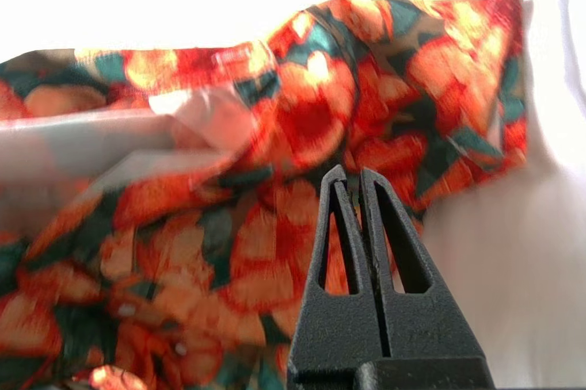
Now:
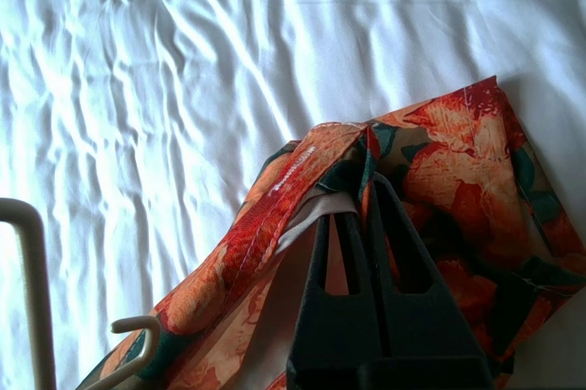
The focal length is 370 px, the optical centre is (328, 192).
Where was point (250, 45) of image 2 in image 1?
out of view
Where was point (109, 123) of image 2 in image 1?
out of view
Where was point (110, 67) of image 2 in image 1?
out of view
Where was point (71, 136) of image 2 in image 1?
out of view
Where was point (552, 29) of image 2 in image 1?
out of view
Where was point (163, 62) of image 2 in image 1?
out of view
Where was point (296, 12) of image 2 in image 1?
out of view
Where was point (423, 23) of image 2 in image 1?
out of view
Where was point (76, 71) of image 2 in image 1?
out of view
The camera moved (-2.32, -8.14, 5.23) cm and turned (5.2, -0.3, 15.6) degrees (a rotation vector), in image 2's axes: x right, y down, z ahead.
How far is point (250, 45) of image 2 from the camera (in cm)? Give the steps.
In image 1: out of view, so can't triangulate
Depth by eye: about 30.1 cm
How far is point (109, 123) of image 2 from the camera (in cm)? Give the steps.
In image 1: out of view, so can't triangulate
Depth by eye: about 37.3 cm
